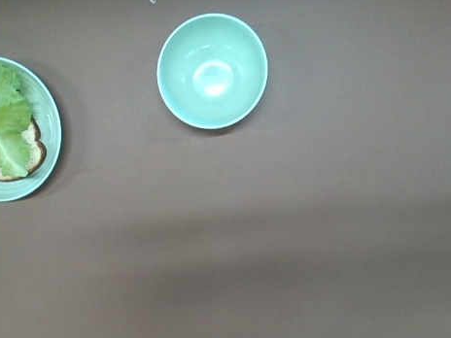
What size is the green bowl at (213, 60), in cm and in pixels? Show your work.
Real size ≈ 13.4 cm
Edge pixels: (171, 111), (252, 30)
Apparent size = √((252 - 171)² + (111 - 30)²) = 115 px
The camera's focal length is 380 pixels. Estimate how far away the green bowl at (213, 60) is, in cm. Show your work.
Depth = focal length × real size / apparent size = 380 × 13.4 / 115 = 44.3 cm
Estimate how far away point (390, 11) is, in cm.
47.5
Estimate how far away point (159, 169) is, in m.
0.54
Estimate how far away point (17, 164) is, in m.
0.50
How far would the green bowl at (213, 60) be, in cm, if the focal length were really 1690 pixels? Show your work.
Depth = focal length × real size / apparent size = 1690 × 13.4 / 115 = 196.9 cm
